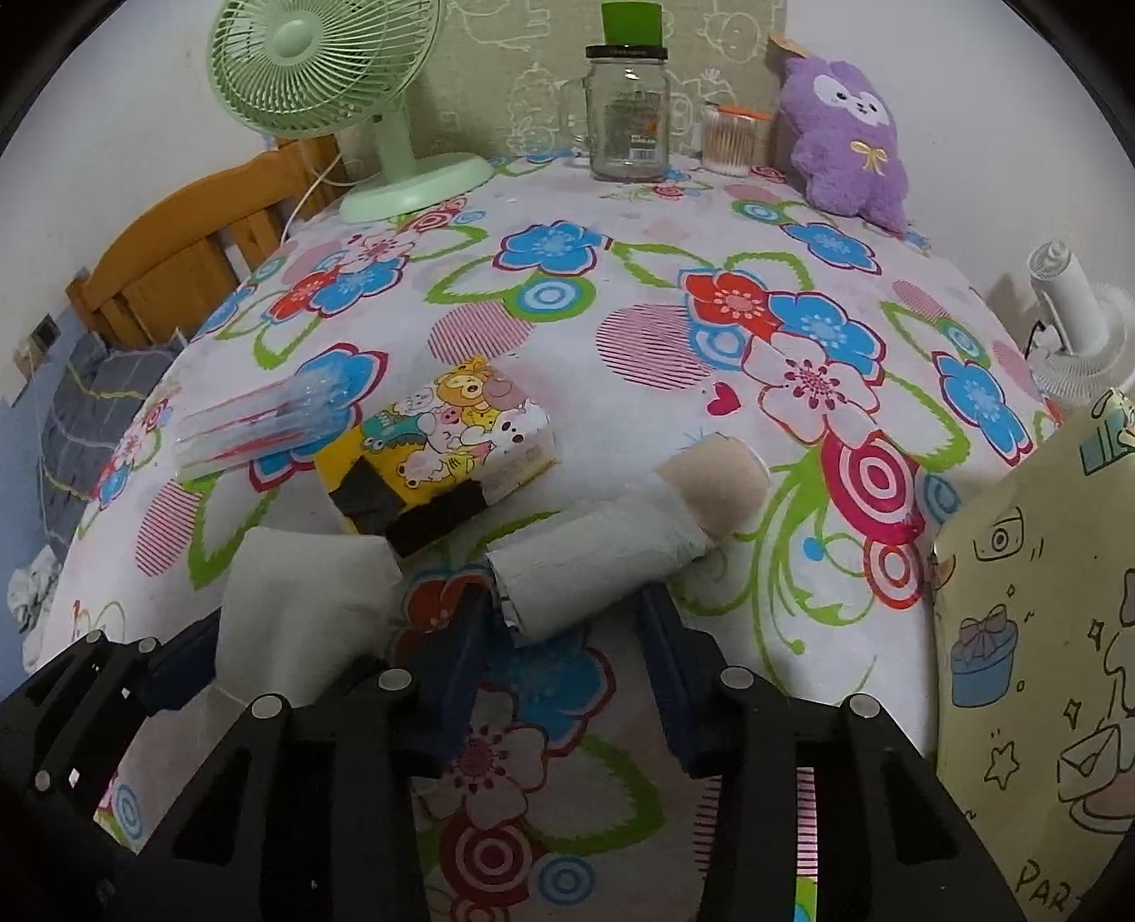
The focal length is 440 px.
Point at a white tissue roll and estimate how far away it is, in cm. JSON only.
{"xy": [557, 574], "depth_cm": 11.0}
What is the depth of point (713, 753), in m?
0.063
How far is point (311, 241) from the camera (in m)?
0.330
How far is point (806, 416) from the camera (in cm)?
16.0
